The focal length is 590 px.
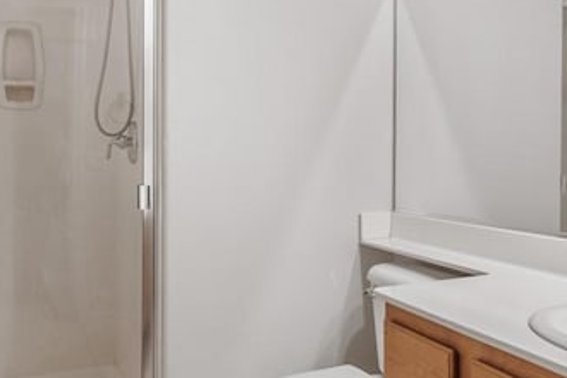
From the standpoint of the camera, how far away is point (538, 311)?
125 cm

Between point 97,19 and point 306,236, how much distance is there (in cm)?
110

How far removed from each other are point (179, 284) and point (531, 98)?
1.31m

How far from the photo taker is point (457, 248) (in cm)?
203

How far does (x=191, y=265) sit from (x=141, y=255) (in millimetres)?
187

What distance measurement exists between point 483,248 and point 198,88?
1.10 metres

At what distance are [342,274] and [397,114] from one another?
0.68 m

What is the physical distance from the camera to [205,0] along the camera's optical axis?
2046mm

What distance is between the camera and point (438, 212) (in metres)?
2.18

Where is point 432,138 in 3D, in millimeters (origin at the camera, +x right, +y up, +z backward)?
(559, 191, -2201)

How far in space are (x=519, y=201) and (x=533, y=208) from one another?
0.06 m

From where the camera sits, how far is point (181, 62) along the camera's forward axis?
6.63 ft

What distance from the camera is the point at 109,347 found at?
231 centimetres

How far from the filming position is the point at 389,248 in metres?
2.17

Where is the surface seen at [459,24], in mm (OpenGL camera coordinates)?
(628, 585, -2072)

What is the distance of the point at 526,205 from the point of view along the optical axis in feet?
6.00

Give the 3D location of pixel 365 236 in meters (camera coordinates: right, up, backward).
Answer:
(0.32, -0.18, -2.34)

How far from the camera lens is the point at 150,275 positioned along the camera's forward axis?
2.10 m
